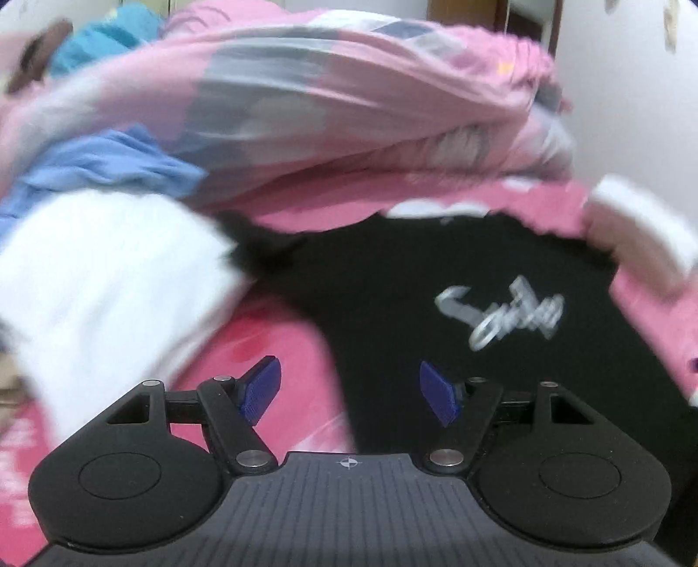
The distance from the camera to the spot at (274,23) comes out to 329 mm.
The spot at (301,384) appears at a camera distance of 261 mm.
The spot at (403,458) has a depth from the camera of 62 mm.
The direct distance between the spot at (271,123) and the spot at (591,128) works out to 1817 mm.
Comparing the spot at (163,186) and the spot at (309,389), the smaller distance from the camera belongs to the spot at (309,389).
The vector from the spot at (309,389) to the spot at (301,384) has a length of 8 mm.
